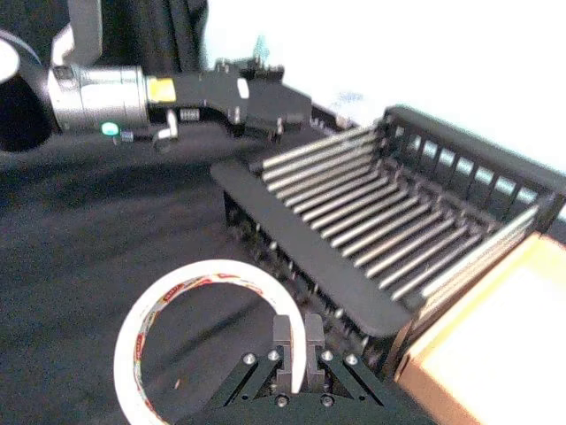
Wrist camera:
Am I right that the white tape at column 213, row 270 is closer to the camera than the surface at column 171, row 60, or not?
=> yes
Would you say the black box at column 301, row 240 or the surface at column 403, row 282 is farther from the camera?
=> the surface at column 403, row 282
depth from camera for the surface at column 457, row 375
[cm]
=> 26.5 cm
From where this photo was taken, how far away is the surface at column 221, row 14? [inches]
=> 35.0 in
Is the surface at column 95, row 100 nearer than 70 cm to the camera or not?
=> yes
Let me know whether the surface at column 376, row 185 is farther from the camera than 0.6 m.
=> no
